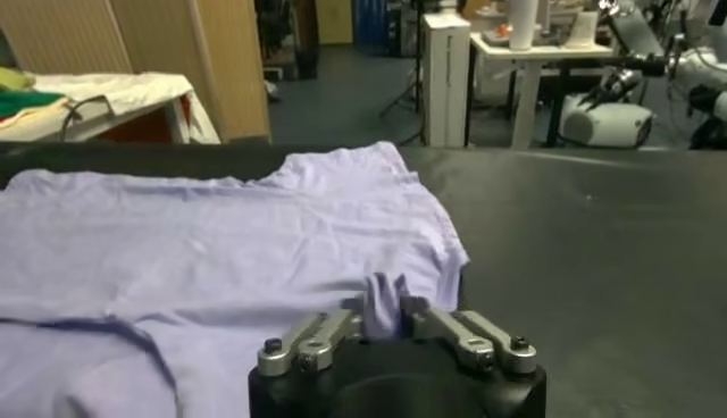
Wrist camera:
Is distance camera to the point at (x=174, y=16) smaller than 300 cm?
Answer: Yep
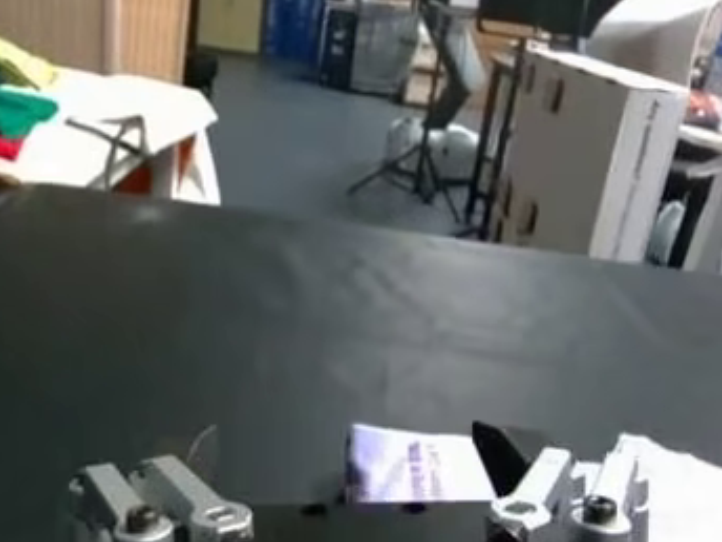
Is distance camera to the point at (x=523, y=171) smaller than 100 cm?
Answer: Nope
